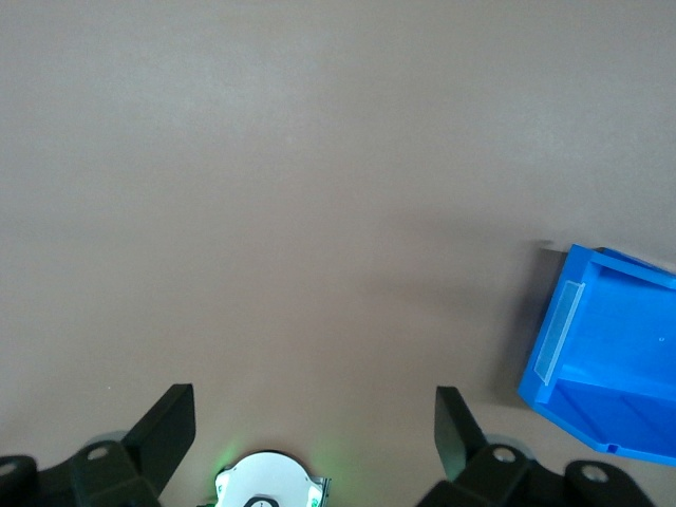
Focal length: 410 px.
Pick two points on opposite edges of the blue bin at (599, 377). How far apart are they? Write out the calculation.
Real span ≈ 24.5 cm
Edge pixels: (590, 445), (655, 267)
Span in pixels = √((655 − 590)² + (445 − 267)²) = 189 px
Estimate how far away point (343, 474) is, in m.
0.710
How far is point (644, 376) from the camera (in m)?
0.644
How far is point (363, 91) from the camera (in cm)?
55.0
